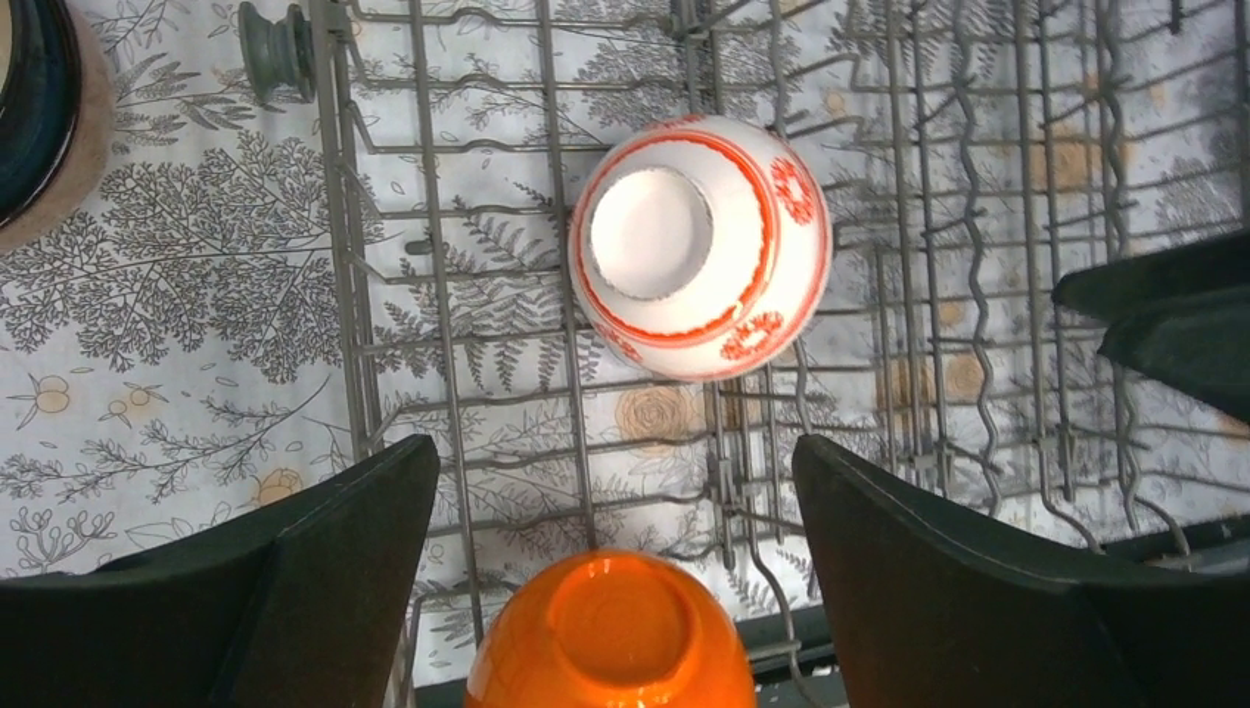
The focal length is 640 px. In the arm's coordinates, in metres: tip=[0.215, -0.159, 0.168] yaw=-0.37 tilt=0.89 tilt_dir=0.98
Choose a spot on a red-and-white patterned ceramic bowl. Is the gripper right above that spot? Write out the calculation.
Red-and-white patterned ceramic bowl: pixel (700, 250)
Going straight down, the gripper lands at: (536, 395)
Offset right in the picture ≈ 0.045 m
Offset up in the picture ≈ 0.055 m
Picture right, in the arm's axes = (cos(yaw), sin(yaw)) = (cos(-0.37), sin(-0.37)) = (0.932, -0.362)
Picture up, in the arm's axes = (-sin(yaw), cos(yaw)) = (0.362, 0.932)
Move = offset right × picture right + offset up × picture up = 0.045 × (0.932, -0.362) + 0.055 × (0.362, 0.932) = (0.062, 0.035) m
Goal = tip + move = (0.215, -0.159) + (0.062, 0.035) = (0.277, -0.124) m
Distance to move = √(0.062² + 0.035²) = 0.071 m
Lined up (within 0.02 m)? 0.071 ≥ 0.02, so no
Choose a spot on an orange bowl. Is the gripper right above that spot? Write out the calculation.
Orange bowl: pixel (613, 634)
Going straight down, the gripper lands at: (536, 395)
Offset right in the picture ≈ 0.016 m
Offset up in the picture ≈ -0.078 m
Picture right, in the arm's axes = (cos(yaw), sin(yaw)) = (cos(-0.37), sin(-0.37)) = (0.932, -0.362)
Picture up, in the arm's axes = (-sin(yaw), cos(yaw)) = (0.362, 0.932)
Move = offset right × picture right + offset up × picture up = 0.016 × (0.932, -0.362) + (-0.078) × (0.362, 0.932) = (-0.013, -0.078) m
Goal = tip + move = (0.215, -0.159) + (-0.013, -0.078) = (0.202, -0.237) m
Distance to move = √((-0.013)² + (-0.078)²) = 0.079 m
Lined up (within 0.02 m)? 0.079 ≥ 0.02, so no
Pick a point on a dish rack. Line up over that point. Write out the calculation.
Dish rack: pixel (982, 126)
Going straight down, the gripper lands at: (536, 395)
Offset right in the picture ≈ 0.254 m
Offset up in the picture ≈ 0.150 m
Picture right, in the arm's axes = (cos(yaw), sin(yaw)) = (cos(-0.37), sin(-0.37)) = (0.932, -0.362)
Picture up, in the arm's axes = (-sin(yaw), cos(yaw)) = (0.362, 0.932)
Move = offset right × picture right + offset up × picture up = 0.254 × (0.932, -0.362) + 0.150 × (0.362, 0.932) = (0.291, 0.048) m
Goal = tip + move = (0.215, -0.159) + (0.291, 0.048) = (0.506, -0.111) m
Distance to move = √(0.291² + 0.048²) = 0.295 m
Already lined up (within 0.02 m)? 0.295 ≥ 0.02, so no
